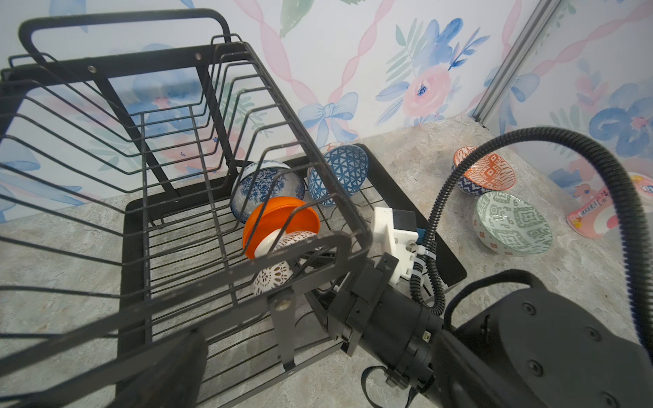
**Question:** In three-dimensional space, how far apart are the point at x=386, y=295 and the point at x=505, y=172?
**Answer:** 45.7cm.

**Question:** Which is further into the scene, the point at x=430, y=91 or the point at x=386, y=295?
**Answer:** The point at x=430, y=91.

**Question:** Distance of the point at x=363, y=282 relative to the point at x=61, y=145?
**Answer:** 49.2cm.

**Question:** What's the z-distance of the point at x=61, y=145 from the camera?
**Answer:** 35.0cm.

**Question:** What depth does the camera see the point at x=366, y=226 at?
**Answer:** 12.5cm.

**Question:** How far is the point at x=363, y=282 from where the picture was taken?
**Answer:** 18.1cm.

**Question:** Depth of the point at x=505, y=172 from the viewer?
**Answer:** 49.4cm.

